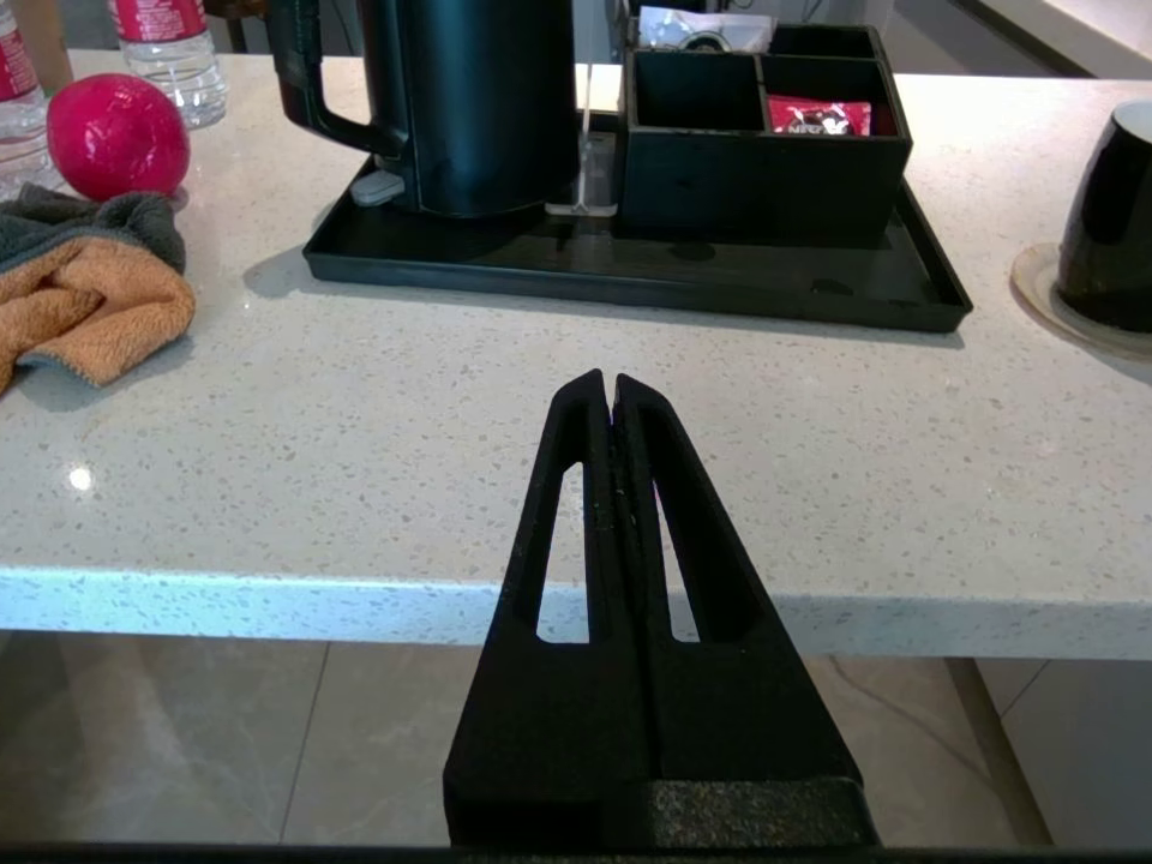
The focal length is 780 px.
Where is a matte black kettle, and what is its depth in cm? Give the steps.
Location: (469, 133)
Edge pixels: (285, 108), (575, 108)
Size in the image = 575 - 285 = 290 px
Real size ~ 16.6 cm
Depth = focal length * real size / size in the image = 780 * 16.6 / 290 = 44.6 cm
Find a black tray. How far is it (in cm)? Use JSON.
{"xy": [885, 283], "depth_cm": 44.5}
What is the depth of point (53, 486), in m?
0.322
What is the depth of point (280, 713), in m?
1.168
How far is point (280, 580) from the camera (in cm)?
29.2
